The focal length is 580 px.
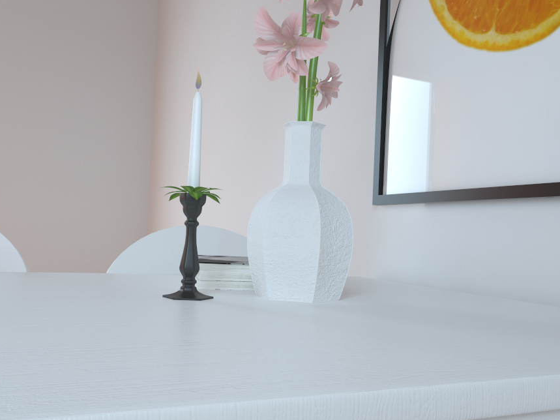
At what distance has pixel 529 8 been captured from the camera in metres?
0.94

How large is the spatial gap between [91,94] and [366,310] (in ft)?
9.46

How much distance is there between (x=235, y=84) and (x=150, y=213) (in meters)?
1.35

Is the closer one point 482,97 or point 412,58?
point 482,97

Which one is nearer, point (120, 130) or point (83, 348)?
point (83, 348)

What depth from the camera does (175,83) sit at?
295 cm

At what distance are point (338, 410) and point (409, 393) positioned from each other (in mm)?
49

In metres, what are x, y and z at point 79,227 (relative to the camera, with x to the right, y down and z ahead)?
(-1.11, 0.10, 3.17)

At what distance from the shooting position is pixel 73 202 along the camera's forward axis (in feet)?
10.4

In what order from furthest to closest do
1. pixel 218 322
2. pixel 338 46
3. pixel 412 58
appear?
pixel 338 46, pixel 412 58, pixel 218 322

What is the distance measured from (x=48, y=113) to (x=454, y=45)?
2.57m

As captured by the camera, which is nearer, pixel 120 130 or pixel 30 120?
pixel 30 120

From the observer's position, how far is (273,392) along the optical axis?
1.03 ft

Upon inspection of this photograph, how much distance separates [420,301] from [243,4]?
1.62 m

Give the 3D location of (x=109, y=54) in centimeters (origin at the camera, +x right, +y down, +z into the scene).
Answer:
(-97, -88, 327)

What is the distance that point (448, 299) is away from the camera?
880 mm

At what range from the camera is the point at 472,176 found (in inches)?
40.7

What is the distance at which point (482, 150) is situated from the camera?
3.34ft

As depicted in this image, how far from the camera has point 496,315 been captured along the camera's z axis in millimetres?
705

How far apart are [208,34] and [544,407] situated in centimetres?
233

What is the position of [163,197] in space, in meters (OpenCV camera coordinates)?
(-0.62, -0.07, 3.04)

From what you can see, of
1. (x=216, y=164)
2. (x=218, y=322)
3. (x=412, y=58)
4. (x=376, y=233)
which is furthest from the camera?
(x=216, y=164)

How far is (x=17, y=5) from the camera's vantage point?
3.06m
